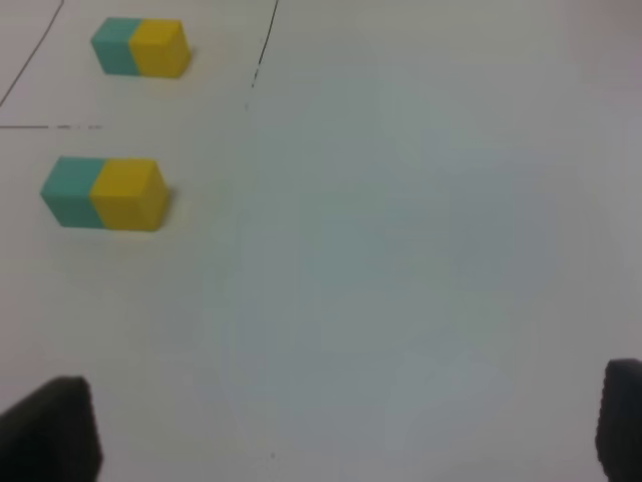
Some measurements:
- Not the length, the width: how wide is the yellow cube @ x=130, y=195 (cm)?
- Maybe 6 cm.
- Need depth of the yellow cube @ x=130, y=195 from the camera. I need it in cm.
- The camera is 44 cm from the yellow cube @ x=130, y=195.
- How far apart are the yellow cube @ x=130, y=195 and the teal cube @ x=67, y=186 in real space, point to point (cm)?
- Best guess: 5 cm.
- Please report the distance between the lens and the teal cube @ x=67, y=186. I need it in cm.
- Roughly 45 cm from the viewpoint.
